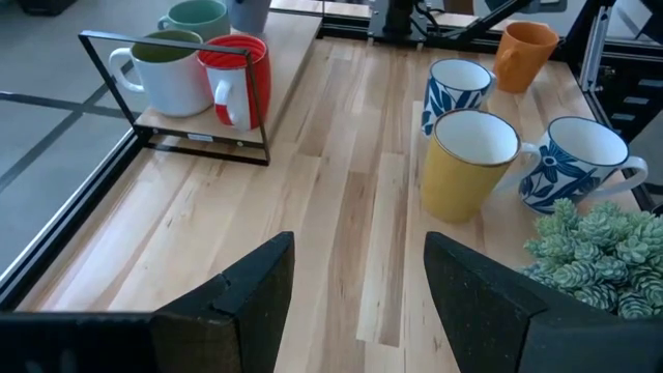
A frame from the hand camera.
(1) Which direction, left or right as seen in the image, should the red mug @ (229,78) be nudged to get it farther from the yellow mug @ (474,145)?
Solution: left
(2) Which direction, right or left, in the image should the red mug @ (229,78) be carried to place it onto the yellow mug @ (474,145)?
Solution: right
